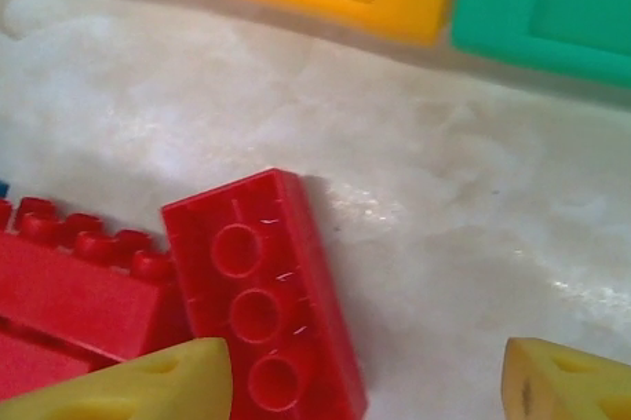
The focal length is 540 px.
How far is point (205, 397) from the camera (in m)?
0.080
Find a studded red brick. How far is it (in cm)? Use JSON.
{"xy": [40, 287], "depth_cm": 12.7}
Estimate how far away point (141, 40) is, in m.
0.164
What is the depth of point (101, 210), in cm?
16.1
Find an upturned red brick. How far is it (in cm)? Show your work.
Position in the image: (265, 313)
Opposite edges: (197, 337), (336, 296)
Apparent size = √((336 − 197)² + (337 − 296)²) = 145 px
Real size ≈ 3.5 cm
Distance = focal length × real size ÷ apparent size = 540 × 3.5 ÷ 145 = 13.0 cm
